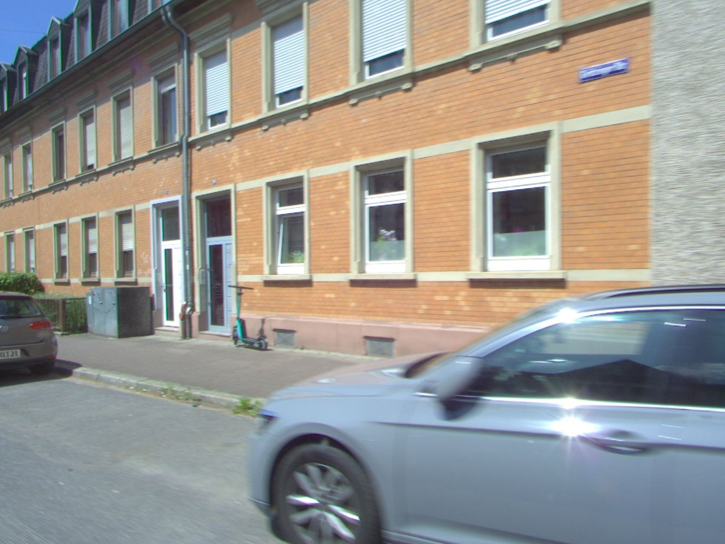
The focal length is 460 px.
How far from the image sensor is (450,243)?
7227 millimetres

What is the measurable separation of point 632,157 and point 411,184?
3287 mm

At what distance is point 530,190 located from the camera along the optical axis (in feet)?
21.7

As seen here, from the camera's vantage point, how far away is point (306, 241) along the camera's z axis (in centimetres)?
916

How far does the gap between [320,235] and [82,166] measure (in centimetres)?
1119

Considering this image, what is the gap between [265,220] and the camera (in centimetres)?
989

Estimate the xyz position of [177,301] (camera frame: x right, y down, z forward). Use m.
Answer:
(-4.84, 0.76, 12.42)

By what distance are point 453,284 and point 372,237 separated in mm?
2192

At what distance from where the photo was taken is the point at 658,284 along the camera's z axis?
5452mm

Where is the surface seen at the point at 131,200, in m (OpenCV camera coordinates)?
(-6.59, -1.95, 13.66)

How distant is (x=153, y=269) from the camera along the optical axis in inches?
505

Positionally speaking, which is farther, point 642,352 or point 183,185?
point 183,185

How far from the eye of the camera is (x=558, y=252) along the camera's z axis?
617 centimetres

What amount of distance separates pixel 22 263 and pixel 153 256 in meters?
10.8

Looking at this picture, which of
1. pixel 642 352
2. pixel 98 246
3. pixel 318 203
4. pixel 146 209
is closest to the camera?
pixel 642 352

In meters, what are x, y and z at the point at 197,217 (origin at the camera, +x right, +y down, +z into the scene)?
(-3.98, -1.26, 11.43)

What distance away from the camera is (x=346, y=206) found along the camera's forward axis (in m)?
8.53

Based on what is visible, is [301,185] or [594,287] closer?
[594,287]

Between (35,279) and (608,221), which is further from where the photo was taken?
(35,279)

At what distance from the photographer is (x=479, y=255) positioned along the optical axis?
6916 mm

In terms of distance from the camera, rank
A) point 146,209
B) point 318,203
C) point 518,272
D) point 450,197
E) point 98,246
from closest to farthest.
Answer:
point 518,272 < point 450,197 < point 318,203 < point 146,209 < point 98,246

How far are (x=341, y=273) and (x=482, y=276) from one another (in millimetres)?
2859

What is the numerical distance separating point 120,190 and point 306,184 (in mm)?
7833
